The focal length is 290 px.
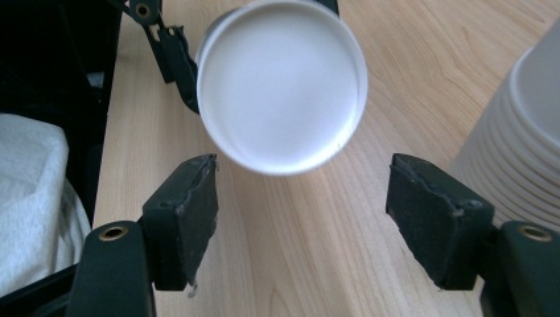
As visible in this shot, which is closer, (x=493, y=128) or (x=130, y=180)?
(x=493, y=128)

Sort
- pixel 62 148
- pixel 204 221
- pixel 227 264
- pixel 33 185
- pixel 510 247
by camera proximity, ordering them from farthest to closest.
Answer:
1. pixel 62 148
2. pixel 33 185
3. pixel 227 264
4. pixel 204 221
5. pixel 510 247

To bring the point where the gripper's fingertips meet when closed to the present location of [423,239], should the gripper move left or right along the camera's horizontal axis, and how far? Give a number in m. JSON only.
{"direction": "right", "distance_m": 0.031}

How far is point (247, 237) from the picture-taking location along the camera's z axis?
19.1 cm

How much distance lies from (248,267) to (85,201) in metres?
0.20

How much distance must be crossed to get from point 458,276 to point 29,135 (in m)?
0.35

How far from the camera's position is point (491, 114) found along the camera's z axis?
119 mm

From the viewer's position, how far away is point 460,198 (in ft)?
0.23

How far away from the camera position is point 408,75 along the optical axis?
0.24 meters

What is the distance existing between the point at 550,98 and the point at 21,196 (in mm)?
327

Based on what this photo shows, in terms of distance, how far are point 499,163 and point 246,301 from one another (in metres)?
0.15

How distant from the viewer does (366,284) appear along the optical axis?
0.16 metres

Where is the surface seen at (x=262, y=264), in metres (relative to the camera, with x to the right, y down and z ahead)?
(-0.010, 0.066, 0.180)

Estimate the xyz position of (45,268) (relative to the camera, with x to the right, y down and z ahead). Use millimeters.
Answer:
(-162, 76, 198)

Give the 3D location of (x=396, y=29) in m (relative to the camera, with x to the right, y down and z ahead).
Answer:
(0.115, -0.126, 0.278)

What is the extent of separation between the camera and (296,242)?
0.603 ft

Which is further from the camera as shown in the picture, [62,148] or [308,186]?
[62,148]

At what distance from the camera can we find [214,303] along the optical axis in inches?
6.81

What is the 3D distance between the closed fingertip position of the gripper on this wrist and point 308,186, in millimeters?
92

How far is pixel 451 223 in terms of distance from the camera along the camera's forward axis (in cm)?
6.8

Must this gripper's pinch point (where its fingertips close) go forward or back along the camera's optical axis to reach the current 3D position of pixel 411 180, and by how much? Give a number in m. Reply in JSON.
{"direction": "back", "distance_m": 0.029}

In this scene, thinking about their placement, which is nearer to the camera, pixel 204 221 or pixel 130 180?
pixel 204 221

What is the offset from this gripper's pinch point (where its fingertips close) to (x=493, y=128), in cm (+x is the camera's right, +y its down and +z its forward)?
(7.9, -2.1, 0.4)

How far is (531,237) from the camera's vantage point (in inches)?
2.46

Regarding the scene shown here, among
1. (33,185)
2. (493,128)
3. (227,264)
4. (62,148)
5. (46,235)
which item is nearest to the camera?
(493,128)

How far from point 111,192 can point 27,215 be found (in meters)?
0.06

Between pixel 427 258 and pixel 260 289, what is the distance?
4.66 inches
